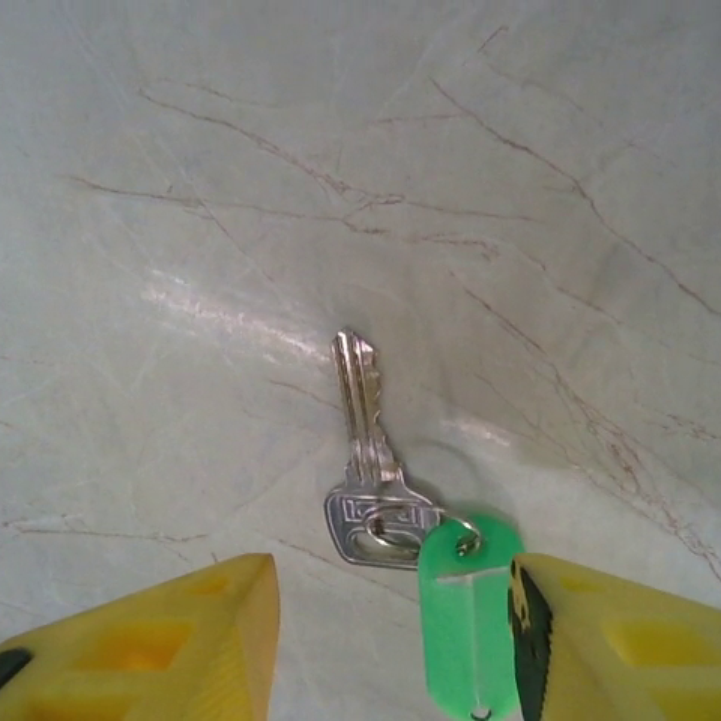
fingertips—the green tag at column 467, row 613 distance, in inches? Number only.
1.1
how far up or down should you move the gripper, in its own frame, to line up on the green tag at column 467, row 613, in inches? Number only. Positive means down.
0.8
